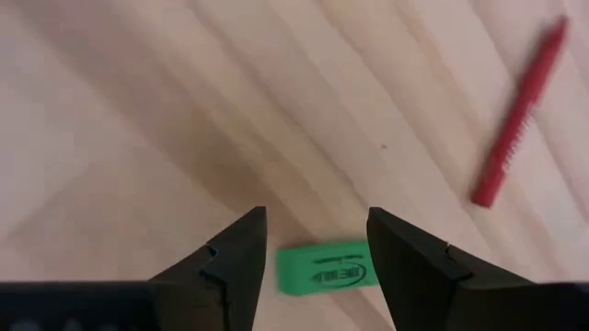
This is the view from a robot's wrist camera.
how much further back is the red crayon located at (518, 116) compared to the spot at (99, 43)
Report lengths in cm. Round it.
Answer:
3 centimeters
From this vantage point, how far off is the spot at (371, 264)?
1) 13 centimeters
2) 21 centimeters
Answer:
1) 13 centimeters
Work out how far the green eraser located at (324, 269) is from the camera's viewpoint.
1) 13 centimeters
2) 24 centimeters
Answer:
1) 13 centimeters
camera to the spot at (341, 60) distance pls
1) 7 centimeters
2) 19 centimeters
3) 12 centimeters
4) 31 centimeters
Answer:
3) 12 centimeters
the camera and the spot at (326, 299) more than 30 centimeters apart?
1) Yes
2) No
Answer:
2) No
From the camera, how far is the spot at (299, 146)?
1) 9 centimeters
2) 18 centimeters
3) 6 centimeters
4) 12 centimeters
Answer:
4) 12 centimeters
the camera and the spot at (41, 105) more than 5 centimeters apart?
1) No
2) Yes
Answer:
2) Yes
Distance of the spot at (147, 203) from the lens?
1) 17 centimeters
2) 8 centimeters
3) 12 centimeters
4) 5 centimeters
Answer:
3) 12 centimeters
